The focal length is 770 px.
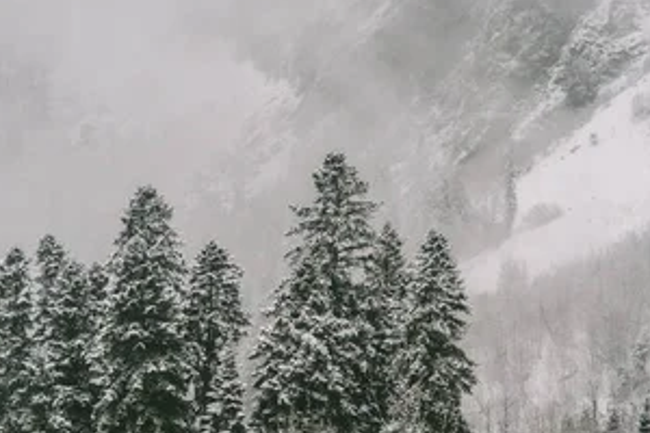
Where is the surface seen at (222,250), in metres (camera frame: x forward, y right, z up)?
(37.67, -5.05, -1.68)

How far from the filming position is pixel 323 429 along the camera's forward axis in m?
24.6

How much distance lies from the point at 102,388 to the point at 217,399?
535cm

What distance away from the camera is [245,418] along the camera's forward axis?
30745 mm

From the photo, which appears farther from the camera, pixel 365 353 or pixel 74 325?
pixel 74 325

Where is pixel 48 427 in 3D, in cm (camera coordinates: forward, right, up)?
(3269, -1164, -890)

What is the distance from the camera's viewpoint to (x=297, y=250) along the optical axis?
93.2ft

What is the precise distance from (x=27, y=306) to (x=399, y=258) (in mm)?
16666

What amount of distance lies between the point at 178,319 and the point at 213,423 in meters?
4.30

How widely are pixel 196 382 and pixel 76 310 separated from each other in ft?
20.3

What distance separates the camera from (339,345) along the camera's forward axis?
27.6 m

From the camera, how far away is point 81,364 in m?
33.4

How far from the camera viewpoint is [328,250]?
1113 inches

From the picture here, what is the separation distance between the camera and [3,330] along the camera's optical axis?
3322 centimetres

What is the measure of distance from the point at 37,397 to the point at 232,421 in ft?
28.7

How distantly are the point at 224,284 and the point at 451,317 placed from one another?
35.4ft

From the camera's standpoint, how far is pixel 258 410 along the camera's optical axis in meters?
30.0

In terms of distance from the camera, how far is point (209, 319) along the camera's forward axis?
35.0 metres

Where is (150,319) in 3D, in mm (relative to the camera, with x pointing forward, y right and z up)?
(29923, -6769, -4008)

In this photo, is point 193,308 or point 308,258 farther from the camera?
point 193,308

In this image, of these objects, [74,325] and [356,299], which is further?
[74,325]
